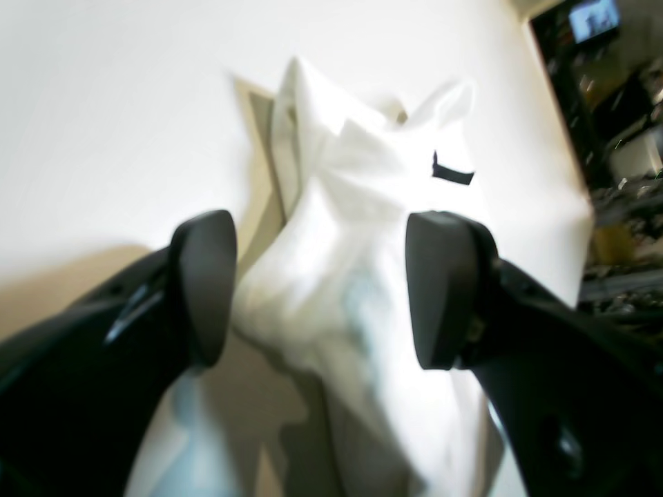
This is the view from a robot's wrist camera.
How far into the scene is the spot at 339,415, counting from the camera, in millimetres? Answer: 148 mm
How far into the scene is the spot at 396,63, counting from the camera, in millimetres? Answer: 310 mm
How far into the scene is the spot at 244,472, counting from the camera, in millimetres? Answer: 127 mm
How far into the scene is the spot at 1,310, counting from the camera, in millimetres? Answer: 95 mm
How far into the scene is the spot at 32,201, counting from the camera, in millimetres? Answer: 105 mm
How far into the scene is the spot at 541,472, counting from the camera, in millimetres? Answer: 68 mm
